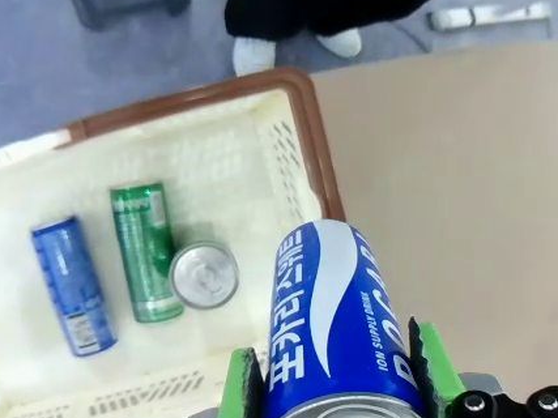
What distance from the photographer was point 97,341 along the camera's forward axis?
41.5 centimetres

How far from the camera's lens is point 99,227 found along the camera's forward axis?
452 mm

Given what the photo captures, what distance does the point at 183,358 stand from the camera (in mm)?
479

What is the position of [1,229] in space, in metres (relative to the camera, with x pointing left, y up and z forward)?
(0.288, -0.016, 0.433)

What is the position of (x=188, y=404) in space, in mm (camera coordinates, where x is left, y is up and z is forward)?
(83, -173, 393)

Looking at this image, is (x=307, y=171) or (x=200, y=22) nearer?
(x=307, y=171)

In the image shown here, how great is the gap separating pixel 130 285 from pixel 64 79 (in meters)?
0.871

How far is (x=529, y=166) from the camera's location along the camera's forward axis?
0.528 meters

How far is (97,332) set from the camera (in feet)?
1.363

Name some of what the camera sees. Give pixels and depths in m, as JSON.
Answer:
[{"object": "green can", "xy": [144, 250], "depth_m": 0.418}, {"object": "smaller blue can", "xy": [73, 284], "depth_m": 0.407}]

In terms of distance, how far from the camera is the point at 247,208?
47.6 cm

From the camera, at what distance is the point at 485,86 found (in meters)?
0.506

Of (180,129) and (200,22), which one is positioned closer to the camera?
(180,129)

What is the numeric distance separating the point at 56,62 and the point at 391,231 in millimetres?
981

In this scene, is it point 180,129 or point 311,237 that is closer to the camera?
point 311,237

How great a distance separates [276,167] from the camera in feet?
1.433

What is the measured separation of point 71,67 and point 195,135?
82.2cm

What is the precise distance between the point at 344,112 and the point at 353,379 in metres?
0.400
